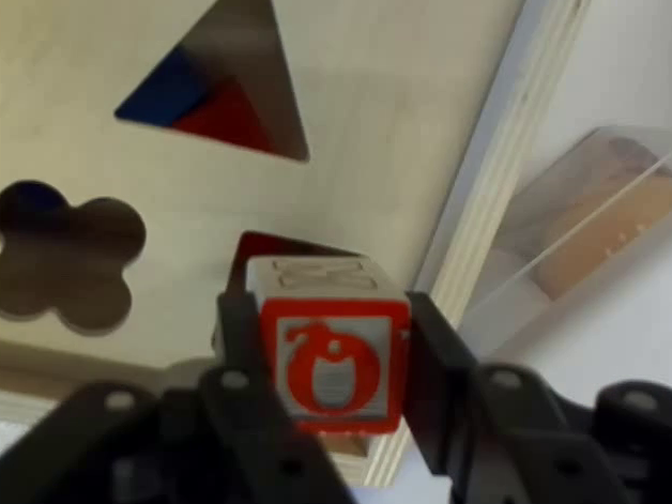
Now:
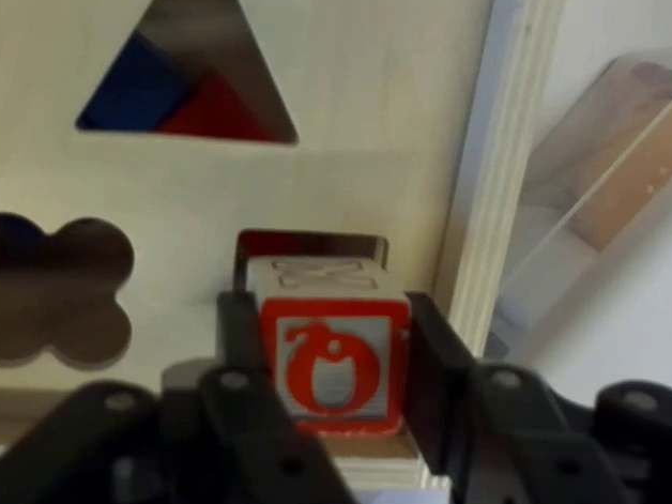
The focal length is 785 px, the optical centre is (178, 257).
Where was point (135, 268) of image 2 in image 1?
[144, 249]
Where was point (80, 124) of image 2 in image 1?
[118, 113]
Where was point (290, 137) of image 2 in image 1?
[302, 155]
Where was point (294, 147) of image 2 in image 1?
[305, 164]
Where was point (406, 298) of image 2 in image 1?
on the gripper
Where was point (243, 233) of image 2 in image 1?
[246, 234]
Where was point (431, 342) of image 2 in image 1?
on the gripper
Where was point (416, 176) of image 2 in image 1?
[407, 207]
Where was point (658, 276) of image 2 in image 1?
[601, 330]
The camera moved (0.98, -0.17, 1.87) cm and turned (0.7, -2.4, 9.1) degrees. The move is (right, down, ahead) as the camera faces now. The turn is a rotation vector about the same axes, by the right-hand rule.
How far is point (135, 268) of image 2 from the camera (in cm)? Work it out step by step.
Match in image 1: (144, 249)
Lens distortion: small
With the camera's turn undone = (144, 249) rotated by (-0.7, 2.4, -9.1) degrees = (177, 261)
Disparity in x = 177 - 135 = 42 px
Pixels from centre = 177 - 178 = -1 px
Depth = (focal length * move right - pixels from centre * move ahead) / disparity = (785 * 0.98 - (-1) * 1.87) / 42 = (769.3 - (-1.87)) / 42 = 771.17 / 42 = 18.4 cm
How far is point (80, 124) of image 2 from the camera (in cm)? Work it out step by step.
Match in image 1: (118, 113)
Lens distortion: small
With the camera's turn undone = (118, 113) rotated by (-0.7, 2.4, -9.1) degrees = (130, 132)
Disparity in x = 130 - 80 = 50 px
Pixels from centre = 130 - 178 = -48 px
Depth = (focal length * move right - pixels from centre * move ahead) / disparity = (785 * 0.98 - (-48) * 1.87) / 50 = (769.3 - (-89.76)) / 50 = 859.06 / 50 = 17.2 cm
